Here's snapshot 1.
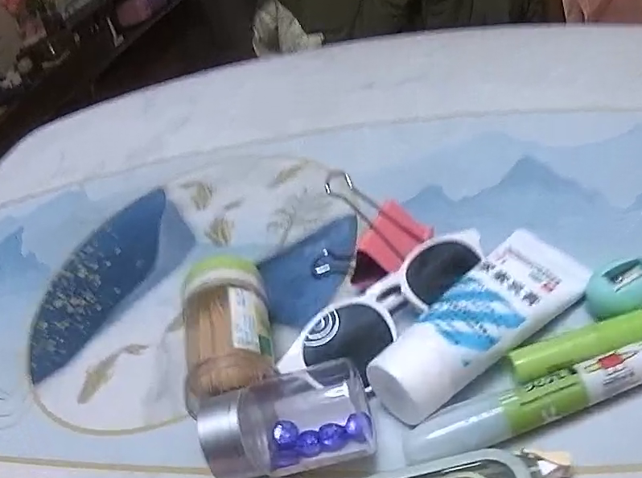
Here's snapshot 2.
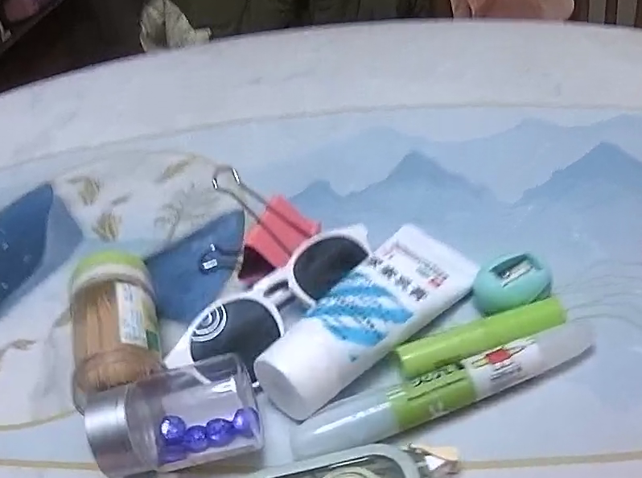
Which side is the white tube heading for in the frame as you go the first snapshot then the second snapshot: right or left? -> left
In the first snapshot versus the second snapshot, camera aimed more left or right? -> left
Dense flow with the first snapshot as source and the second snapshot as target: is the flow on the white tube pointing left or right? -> left
